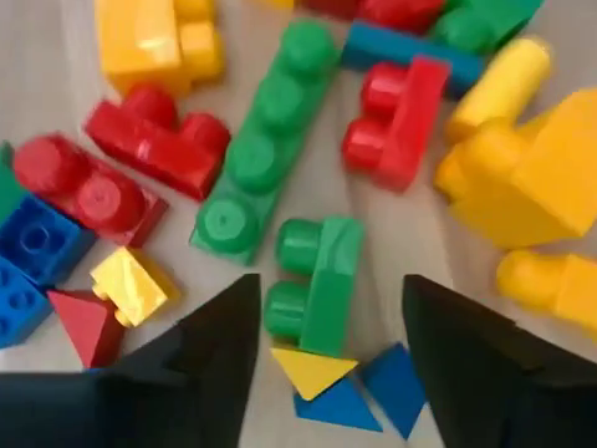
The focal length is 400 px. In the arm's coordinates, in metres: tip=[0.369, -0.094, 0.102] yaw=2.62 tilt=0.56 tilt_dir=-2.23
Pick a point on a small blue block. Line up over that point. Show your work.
Small blue block: pixel (1, 305)
Spot straight below the gripper: (306, 303)
Gap right in the image ≈ -0.140 m
Gap up in the image ≈ -0.002 m
Image right, in the arm's axes = (cos(yaw), sin(yaw)) = (cos(2.62), sin(2.62)) = (-0.867, 0.498)
Image up, in the arm's axes = (-sin(yaw), cos(yaw)) = (-0.498, -0.867)
Move = gap right × image right + gap up × image up = -0.140 × (-0.867, 0.498) + (-0.002) × (-0.498, -0.867) = (0.122, -0.068) m
Target = tip + move = (0.369, -0.094) + (0.122, -0.068) = (0.491, -0.162) m
Distance to move = √(0.122² + (-0.068)²) = 0.140 m
Lined up before the move (within 0.02 m)? 0.140 ≥ 0.02, so no
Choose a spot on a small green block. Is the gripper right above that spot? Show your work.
Small green block: pixel (264, 149)
Spot straight below the gripper: (306, 303)
Gap right in the image ≈ -0.021 m
Gap up in the image ≈ 0.070 m
Image right, in the arm's axes = (cos(yaw), sin(yaw)) = (cos(2.62), sin(2.62)) = (-0.867, 0.498)
Image up, in the arm's axes = (-sin(yaw), cos(yaw)) = (-0.498, -0.867)
Move = gap right × image right + gap up × image up = -0.021 × (-0.867, 0.498) + 0.070 × (-0.498, -0.867) = (-0.017, -0.071) m
Target = tip + move = (0.369, -0.094) + (-0.017, -0.071) = (0.352, -0.165) m
Distance to move = √((-0.017)² + (-0.071)²) = 0.073 m
Lined up (within 0.02 m)? 0.073 ≥ 0.02, so no
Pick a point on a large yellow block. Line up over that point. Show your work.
Large yellow block: pixel (159, 37)
Spot straight below the gripper: (306, 303)
Gap right in the image ≈ -0.072 m
Gap up in the image ≈ 0.128 m
Image right, in the arm's axes = (cos(yaw), sin(yaw)) = (cos(2.62), sin(2.62)) = (-0.867, 0.498)
Image up, in the arm's axes = (-sin(yaw), cos(yaw)) = (-0.498, -0.867)
Move = gap right × image right + gap up × image up = -0.072 × (-0.867, 0.498) + 0.128 × (-0.498, -0.867) = (-0.001, -0.147) m
Target = tip + move = (0.369, -0.094) + (-0.001, -0.147) = (0.368, -0.241) m
Distance to move = √((-0.001)² + (-0.147)²) = 0.147 m
Lined up before the move (within 0.02 m)? 0.147 ≥ 0.02, so no
